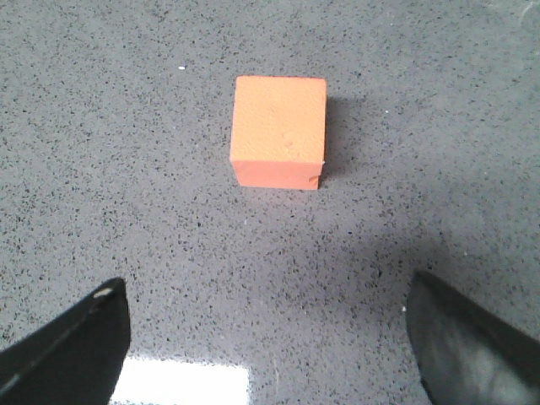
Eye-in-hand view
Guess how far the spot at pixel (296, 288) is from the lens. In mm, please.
301 mm.
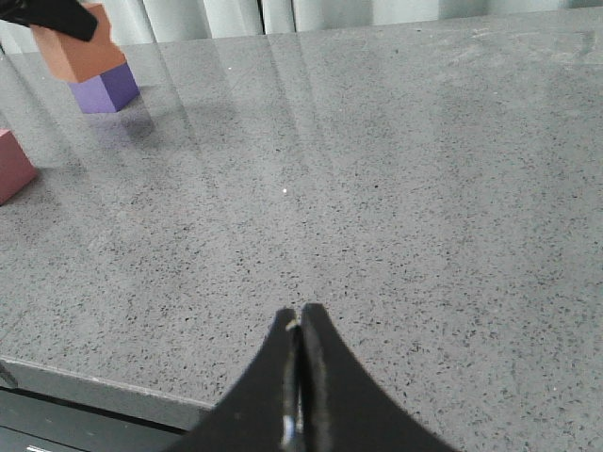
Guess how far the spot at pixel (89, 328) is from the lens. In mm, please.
334 mm.
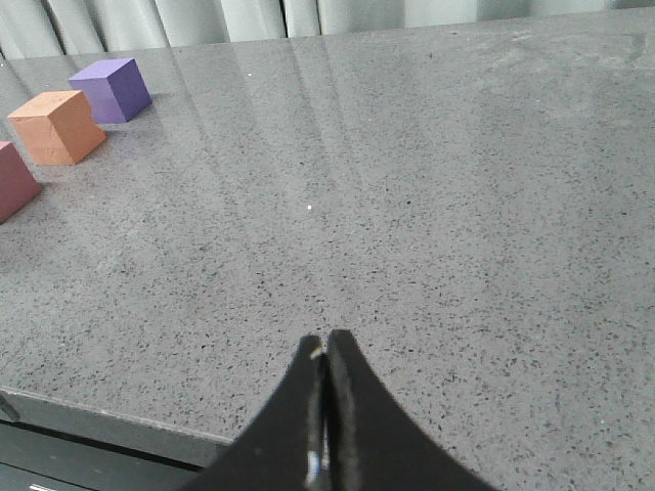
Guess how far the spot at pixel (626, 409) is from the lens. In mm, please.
244 mm.
